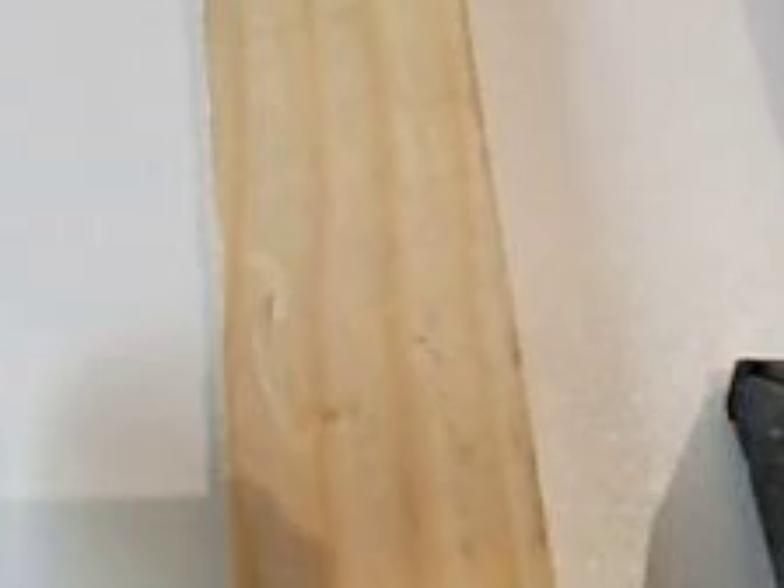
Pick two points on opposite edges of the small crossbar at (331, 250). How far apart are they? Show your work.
Real size ≈ 2.8 cm
Edge pixels: (214, 262), (507, 234)
Size in pixels = √((507 - 214)² + (262 - 234)²) = 294 px
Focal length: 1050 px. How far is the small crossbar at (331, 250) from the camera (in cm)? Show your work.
Depth = focal length × real size / size in pixels = 1050 × 2.8 / 294 = 10.0 cm
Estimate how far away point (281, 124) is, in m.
0.105
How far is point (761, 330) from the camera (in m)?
0.105
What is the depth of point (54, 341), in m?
0.109
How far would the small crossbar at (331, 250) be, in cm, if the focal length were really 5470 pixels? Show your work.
Depth = focal length × real size / size in pixels = 5470 × 2.8 / 294 = 52.1 cm
